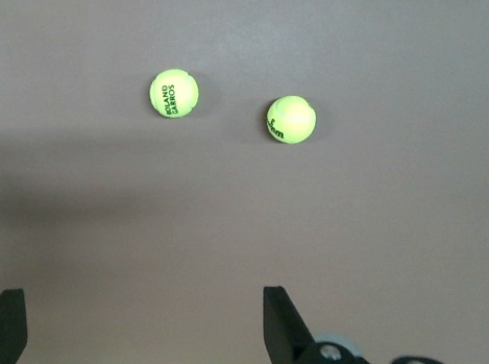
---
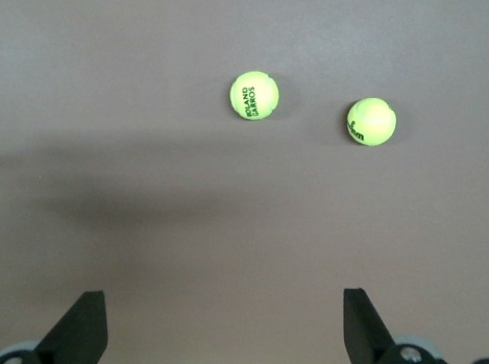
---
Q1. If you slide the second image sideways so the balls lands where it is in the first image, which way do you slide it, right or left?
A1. left

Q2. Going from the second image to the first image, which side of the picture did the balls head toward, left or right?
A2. left

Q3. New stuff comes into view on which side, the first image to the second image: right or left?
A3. left

